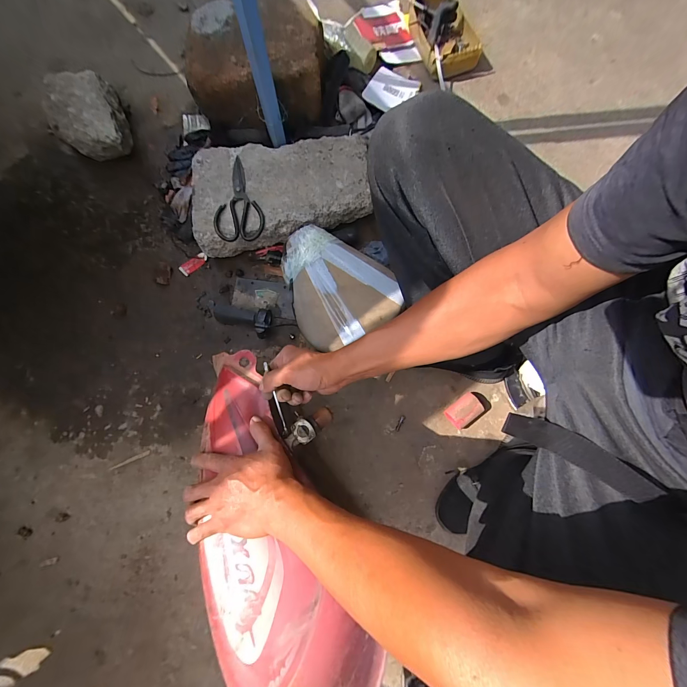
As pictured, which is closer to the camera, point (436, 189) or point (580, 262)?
point (580, 262)

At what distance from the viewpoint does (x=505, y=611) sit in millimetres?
178

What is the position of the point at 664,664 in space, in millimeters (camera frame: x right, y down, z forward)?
(131, 131, 125)

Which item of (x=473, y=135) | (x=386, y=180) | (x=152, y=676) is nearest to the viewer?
(x=473, y=135)

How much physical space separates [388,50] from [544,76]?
1.309 ft

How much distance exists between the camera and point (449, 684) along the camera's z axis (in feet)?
0.544

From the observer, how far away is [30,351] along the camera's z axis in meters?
0.692

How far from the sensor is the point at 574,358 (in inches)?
13.86

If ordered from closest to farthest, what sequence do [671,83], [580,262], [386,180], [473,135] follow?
1. [580,262]
2. [473,135]
3. [386,180]
4. [671,83]

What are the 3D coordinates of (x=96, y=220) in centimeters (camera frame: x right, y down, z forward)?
(-58.9, -29.5, 73.4)

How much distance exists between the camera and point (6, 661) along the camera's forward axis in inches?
22.37

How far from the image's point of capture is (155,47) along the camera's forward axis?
0.753m

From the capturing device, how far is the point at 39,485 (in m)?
0.635

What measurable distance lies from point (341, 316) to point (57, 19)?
987 millimetres

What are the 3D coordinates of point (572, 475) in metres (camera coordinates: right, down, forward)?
(0.232, 0.134, 0.312)

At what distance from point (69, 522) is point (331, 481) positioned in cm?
53.4

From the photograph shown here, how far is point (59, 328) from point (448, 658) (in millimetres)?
904

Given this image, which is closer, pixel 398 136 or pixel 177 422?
pixel 398 136

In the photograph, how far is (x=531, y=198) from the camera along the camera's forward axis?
34.2 cm

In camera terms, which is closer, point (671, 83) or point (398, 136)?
point (398, 136)

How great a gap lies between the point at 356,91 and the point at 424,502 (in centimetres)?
90.5

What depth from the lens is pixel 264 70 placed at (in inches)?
22.53

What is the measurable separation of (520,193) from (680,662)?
0.368 meters
